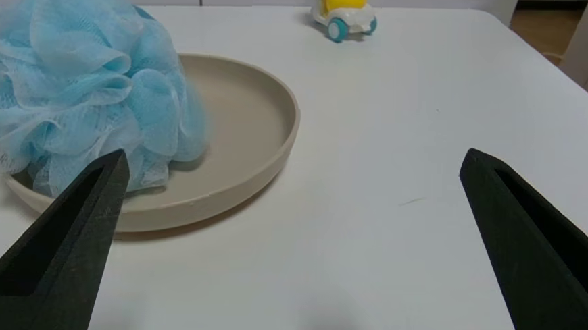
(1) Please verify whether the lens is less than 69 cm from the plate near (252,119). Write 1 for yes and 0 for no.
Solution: 1
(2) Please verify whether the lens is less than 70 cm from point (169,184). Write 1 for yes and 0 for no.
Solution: 1
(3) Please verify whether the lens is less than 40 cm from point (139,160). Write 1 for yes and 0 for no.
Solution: 1
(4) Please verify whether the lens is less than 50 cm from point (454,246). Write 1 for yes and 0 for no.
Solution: 1
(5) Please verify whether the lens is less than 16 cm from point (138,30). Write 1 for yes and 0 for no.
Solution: 0
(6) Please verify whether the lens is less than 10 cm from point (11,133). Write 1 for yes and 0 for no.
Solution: 0
